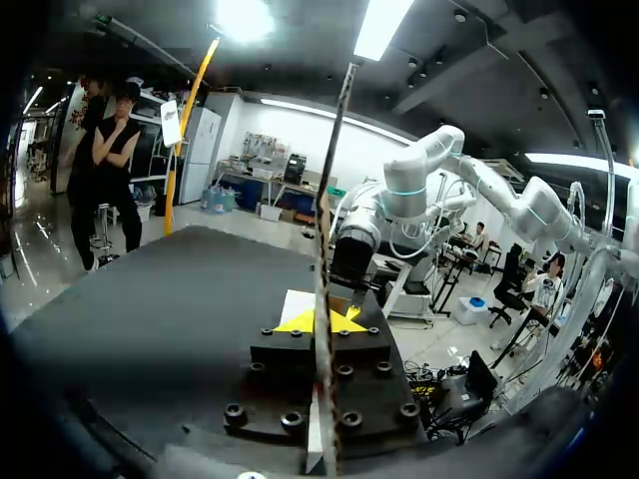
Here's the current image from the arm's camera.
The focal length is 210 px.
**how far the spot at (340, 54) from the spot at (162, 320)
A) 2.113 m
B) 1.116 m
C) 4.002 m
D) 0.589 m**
C

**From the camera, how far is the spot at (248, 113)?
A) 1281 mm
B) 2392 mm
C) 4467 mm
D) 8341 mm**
C

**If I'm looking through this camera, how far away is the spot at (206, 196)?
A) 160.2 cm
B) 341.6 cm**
B

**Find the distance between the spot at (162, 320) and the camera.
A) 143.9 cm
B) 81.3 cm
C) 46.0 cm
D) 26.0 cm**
D

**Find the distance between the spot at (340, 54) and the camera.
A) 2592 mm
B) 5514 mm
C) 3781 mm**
A

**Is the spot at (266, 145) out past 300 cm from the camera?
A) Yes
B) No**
A

